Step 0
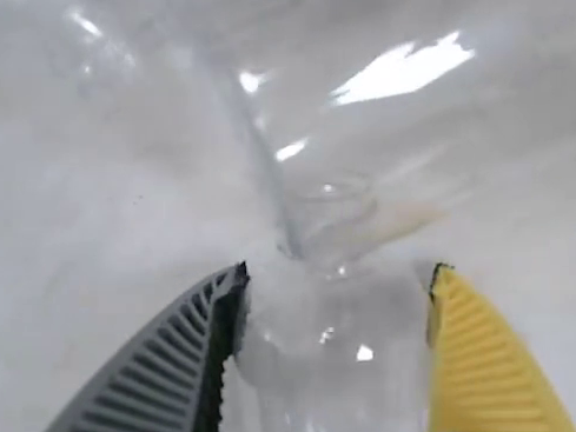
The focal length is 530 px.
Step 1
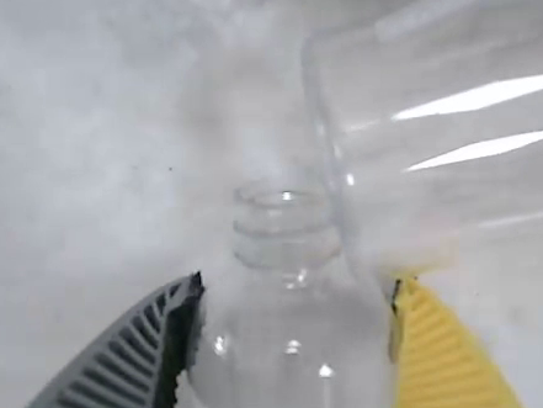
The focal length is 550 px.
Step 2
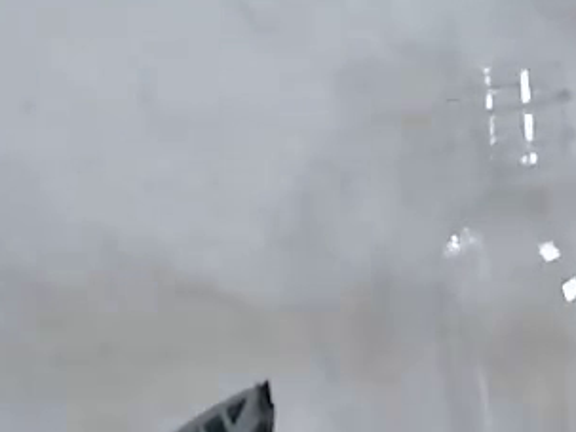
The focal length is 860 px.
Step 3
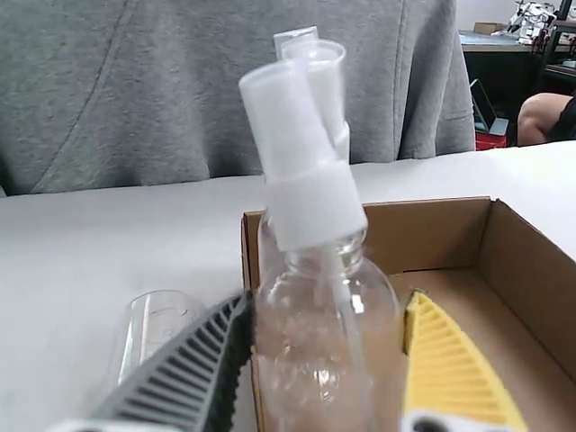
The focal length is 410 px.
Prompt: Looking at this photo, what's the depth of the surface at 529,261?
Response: Maybe 21.8 cm.

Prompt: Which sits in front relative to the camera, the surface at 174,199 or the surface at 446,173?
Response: The surface at 174,199 is the nearer one.

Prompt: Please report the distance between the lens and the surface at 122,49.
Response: The surface at 122,49 sits about 31.2 cm away.

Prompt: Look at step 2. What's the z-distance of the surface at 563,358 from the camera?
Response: Somewhere near 16.2 cm.

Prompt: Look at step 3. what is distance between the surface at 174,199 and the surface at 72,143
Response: I get 9.5 cm.

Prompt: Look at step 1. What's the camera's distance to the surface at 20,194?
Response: It's about 12.8 cm away.

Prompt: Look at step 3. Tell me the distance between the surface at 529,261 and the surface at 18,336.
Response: Around 27.7 cm.

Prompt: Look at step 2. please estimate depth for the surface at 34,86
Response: Approximately 16.7 cm.

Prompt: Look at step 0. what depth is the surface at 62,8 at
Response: Roughly 11.4 cm.

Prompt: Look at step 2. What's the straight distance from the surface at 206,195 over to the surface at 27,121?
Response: They're about 3.6 cm apart.

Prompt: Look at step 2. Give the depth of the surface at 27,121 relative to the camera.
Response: Its depth is about 16.9 cm.

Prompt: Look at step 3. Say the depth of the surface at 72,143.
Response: Maybe 34.0 cm.

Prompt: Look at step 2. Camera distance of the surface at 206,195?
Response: Around 16.7 cm.

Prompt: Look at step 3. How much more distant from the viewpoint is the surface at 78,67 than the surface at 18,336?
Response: by 9.6 cm

